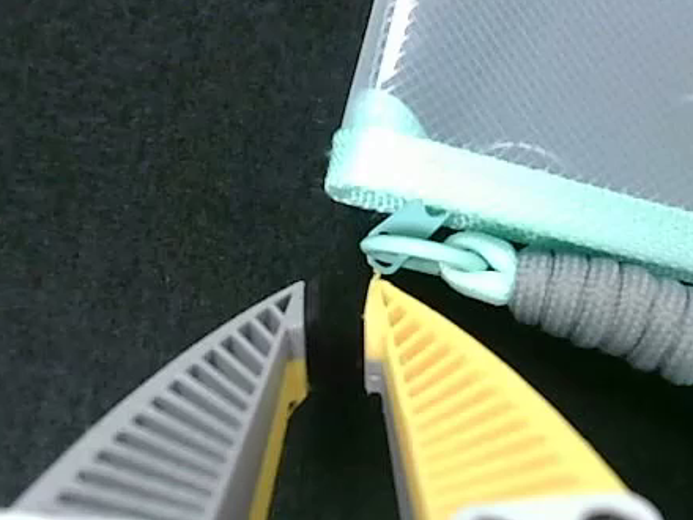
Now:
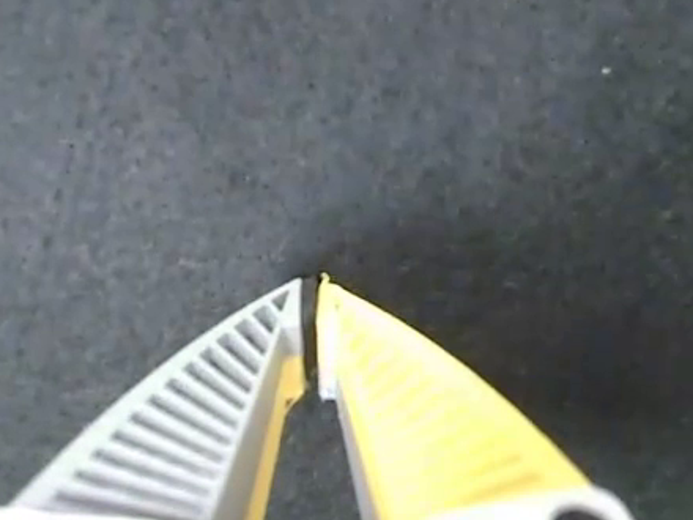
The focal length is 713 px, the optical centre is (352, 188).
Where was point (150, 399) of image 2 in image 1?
on the gripper
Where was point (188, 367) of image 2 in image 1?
on the gripper
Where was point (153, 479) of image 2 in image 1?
on the gripper
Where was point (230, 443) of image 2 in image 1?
on the gripper
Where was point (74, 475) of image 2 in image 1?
on the gripper
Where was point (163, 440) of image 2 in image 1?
on the gripper
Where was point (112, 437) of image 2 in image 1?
on the gripper
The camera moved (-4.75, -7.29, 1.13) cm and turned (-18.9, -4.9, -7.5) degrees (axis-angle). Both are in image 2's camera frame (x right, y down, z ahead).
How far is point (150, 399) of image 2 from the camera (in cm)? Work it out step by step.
Same point in image 1: it moves with the camera, so can't triangulate
Depth ≈ 9.9 cm
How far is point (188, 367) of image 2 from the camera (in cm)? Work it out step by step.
Same point in image 1: it moves with the camera, so can't triangulate
Depth ≈ 10.7 cm
